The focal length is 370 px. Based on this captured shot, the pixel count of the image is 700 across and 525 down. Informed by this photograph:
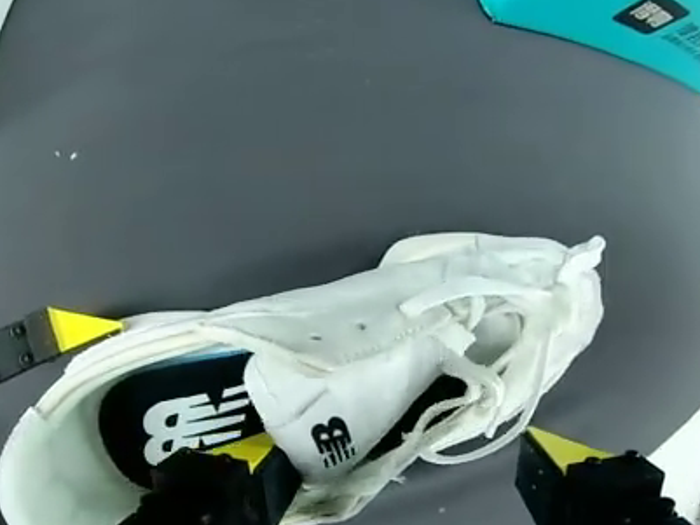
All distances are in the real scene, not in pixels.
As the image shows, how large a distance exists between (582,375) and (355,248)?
7.40 inches

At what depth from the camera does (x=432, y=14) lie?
217 mm

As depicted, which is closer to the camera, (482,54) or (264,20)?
(264,20)

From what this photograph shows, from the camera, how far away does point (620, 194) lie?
23.8cm

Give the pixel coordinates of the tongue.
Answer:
(327, 412)

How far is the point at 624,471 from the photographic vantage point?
57mm

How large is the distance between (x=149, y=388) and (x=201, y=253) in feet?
0.247

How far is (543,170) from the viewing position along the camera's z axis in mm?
224

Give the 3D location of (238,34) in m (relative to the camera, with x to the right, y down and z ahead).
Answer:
(-0.075, -0.144, 0.193)

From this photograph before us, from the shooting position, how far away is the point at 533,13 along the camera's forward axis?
20.8cm

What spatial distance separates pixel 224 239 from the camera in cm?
18.7

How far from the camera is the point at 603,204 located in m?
0.233

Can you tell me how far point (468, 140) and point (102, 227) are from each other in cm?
22.3

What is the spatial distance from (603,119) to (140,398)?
0.363 meters

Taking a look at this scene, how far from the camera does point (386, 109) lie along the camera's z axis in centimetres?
20.6

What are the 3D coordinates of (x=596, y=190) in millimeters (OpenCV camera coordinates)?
(183, -60, 233)

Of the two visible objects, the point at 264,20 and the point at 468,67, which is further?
the point at 468,67

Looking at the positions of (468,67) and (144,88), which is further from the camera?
(468,67)
